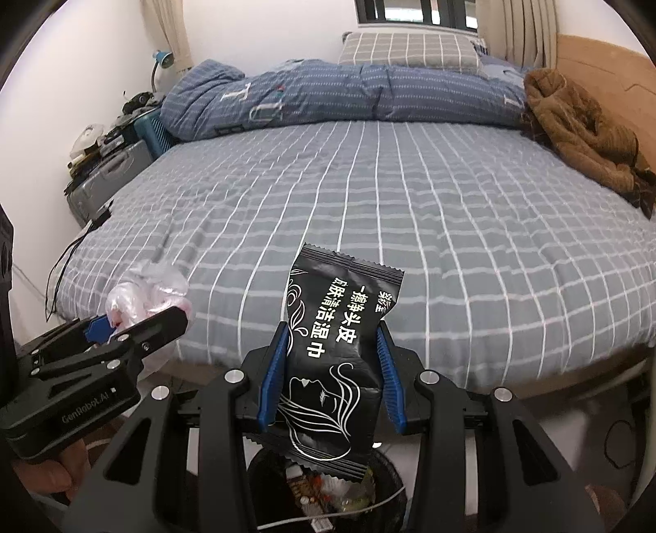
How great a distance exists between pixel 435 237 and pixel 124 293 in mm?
325

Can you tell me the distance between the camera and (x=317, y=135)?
0.719m

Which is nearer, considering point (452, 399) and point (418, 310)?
point (452, 399)

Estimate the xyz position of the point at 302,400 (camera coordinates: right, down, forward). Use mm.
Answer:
(-11, 57, 96)

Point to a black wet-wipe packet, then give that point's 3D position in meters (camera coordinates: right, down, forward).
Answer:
(328,369), at (0.000, 0.043, 0.100)

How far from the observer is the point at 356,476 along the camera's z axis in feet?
0.252

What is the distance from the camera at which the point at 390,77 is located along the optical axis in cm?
67.4

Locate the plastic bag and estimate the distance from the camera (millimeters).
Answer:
[143,287], 129 millimeters

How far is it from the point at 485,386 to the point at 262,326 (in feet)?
0.803

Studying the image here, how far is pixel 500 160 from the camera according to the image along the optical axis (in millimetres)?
465

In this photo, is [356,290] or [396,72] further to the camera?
[396,72]

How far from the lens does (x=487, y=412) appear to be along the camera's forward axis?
58mm

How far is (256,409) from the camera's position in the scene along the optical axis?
6.4 cm

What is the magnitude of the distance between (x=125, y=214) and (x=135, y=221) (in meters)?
0.123

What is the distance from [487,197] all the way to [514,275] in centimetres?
18.3

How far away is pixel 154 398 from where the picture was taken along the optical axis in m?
0.057

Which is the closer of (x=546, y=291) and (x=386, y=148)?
(x=546, y=291)

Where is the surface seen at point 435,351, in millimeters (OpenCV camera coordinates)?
(101, 80, 213)

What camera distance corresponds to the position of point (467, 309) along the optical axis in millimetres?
225
